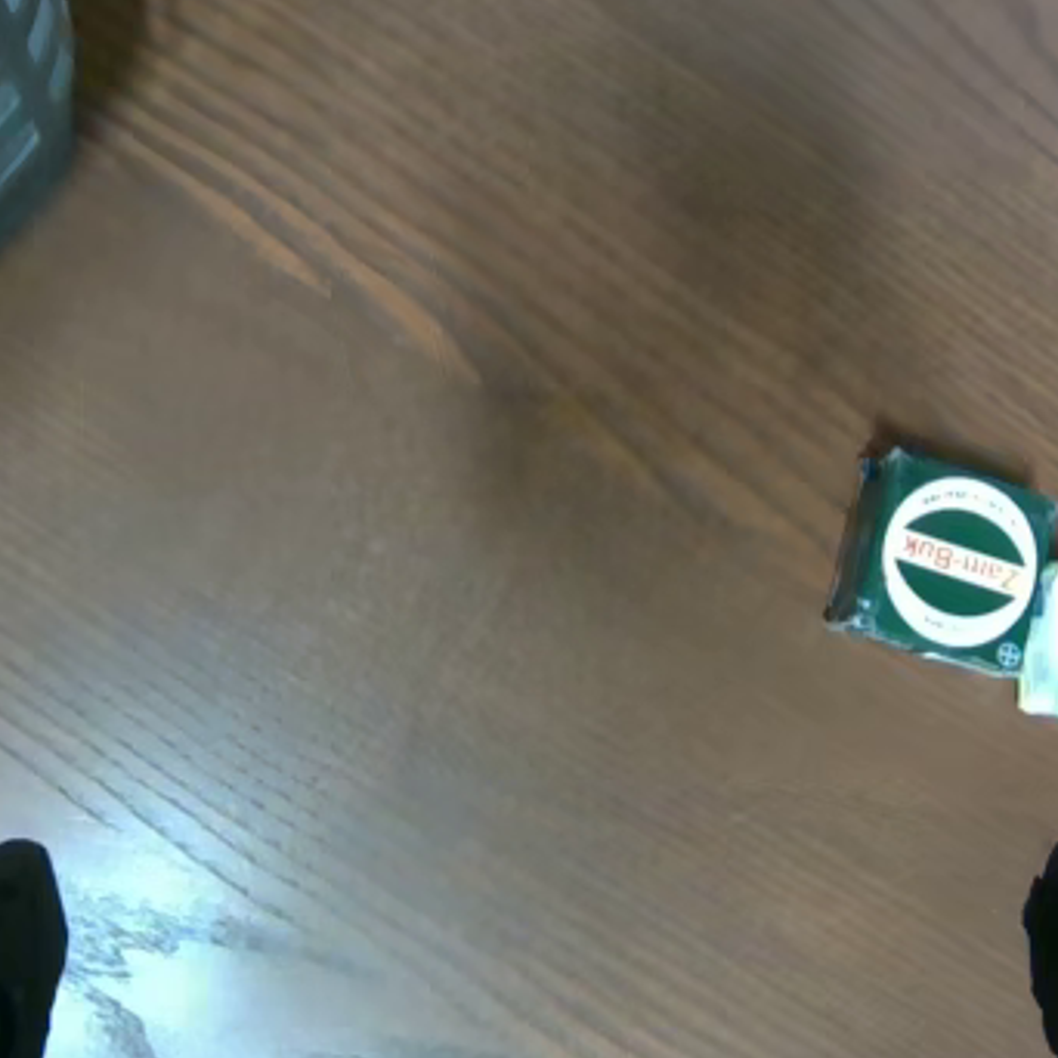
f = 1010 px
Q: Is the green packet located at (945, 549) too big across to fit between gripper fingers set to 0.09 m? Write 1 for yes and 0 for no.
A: 0
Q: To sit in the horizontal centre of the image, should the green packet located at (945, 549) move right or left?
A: Left.
